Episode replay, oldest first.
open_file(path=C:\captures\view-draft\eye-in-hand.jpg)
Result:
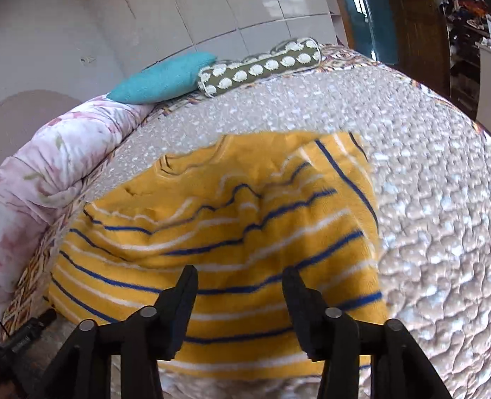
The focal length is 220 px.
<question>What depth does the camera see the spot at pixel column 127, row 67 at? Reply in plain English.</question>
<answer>Somewhere near 69.3 inches.</answer>
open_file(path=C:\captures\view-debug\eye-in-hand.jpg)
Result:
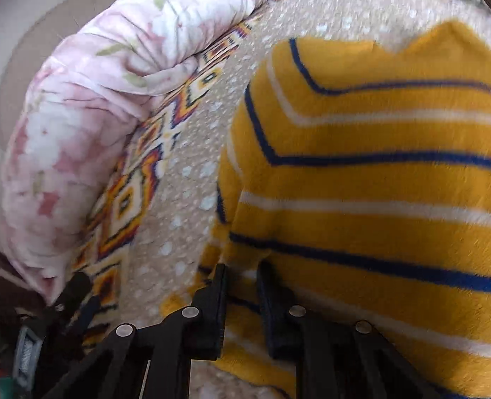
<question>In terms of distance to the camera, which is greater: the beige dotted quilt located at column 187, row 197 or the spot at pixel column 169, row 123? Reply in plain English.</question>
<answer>The spot at pixel column 169, row 123 sits farther back.</answer>
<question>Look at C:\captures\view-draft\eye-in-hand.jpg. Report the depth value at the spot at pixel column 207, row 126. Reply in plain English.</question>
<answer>About 18.1 inches from the camera.</answer>
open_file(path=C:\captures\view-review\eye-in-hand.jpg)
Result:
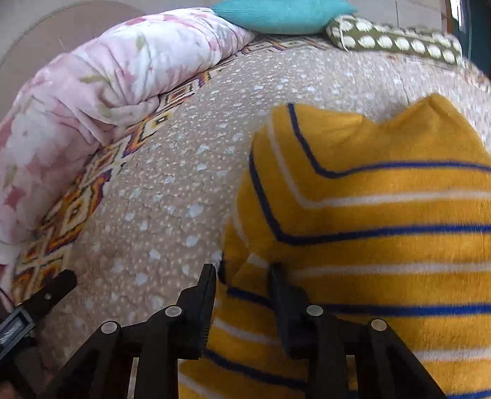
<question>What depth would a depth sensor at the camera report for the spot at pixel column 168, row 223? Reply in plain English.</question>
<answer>Somewhere near 8.2 inches.</answer>
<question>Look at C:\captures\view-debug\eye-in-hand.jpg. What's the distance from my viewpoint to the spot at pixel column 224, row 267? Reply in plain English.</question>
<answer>4.1 inches or so.</answer>
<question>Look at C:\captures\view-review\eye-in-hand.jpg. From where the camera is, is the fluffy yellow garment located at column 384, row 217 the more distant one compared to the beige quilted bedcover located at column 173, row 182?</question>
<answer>no</answer>
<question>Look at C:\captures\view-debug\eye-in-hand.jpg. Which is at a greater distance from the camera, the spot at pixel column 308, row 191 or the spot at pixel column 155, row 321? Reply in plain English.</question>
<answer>Looks like the spot at pixel column 155, row 321.</answer>
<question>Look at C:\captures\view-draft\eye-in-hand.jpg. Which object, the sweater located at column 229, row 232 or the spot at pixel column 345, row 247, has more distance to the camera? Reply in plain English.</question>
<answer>Looks like the sweater located at column 229, row 232.</answer>
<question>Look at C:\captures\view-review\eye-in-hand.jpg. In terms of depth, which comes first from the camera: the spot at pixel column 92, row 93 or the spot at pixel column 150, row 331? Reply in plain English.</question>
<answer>Closer: the spot at pixel column 150, row 331</answer>
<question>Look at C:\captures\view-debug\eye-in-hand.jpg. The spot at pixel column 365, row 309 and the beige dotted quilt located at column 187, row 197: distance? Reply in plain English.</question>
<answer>Just about 6.9 inches.</answer>
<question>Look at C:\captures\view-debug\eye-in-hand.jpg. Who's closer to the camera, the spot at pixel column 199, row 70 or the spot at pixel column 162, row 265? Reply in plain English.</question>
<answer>It's the spot at pixel column 162, row 265.</answer>
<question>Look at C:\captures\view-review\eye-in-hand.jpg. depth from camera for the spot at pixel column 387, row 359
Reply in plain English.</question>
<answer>It's about 1.7 inches away.</answer>
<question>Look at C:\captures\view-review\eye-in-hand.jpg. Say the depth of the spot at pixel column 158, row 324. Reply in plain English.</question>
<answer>Maybe 2.5 inches.</answer>
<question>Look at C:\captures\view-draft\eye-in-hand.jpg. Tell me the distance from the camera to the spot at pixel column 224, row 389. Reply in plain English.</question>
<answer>It's about 4.2 inches away.</answer>
